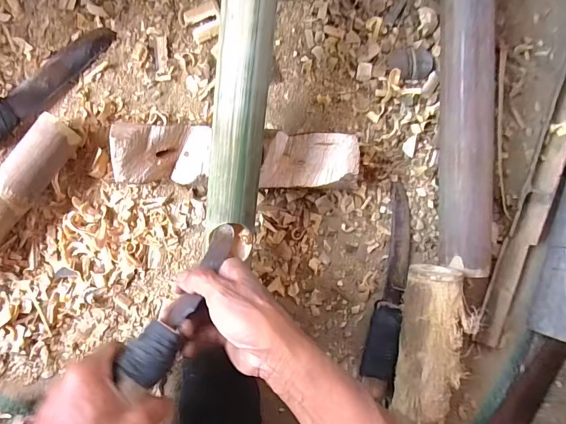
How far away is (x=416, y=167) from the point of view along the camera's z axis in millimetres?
556

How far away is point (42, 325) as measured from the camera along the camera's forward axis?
1.405 feet

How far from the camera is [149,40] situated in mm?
457

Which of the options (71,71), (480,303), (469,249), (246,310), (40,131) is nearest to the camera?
(246,310)

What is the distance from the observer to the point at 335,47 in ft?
1.70

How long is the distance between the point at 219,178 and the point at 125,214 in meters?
0.15

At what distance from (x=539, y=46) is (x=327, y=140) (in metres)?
0.35

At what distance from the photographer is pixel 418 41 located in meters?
0.55

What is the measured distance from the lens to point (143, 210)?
1.519 feet

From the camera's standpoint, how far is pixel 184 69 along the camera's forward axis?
18.61 inches

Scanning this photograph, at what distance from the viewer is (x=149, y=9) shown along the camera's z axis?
458 millimetres

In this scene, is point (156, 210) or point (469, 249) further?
point (469, 249)

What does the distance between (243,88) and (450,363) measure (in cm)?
41.0

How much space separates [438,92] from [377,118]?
9.4 centimetres

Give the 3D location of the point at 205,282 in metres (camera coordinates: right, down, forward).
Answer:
(-0.069, 0.062, 0.317)

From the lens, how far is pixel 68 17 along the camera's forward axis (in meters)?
0.43

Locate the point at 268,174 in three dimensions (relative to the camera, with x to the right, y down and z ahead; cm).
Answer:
(-2.1, -4.8, 47.9)

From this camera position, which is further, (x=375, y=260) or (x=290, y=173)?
(x=375, y=260)

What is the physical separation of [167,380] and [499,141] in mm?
570

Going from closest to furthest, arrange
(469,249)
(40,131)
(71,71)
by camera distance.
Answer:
(40,131)
(71,71)
(469,249)

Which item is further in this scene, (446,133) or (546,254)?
(546,254)

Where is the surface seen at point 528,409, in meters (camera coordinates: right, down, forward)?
(0.354, 0.293, 0.613)

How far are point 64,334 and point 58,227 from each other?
0.455 feet
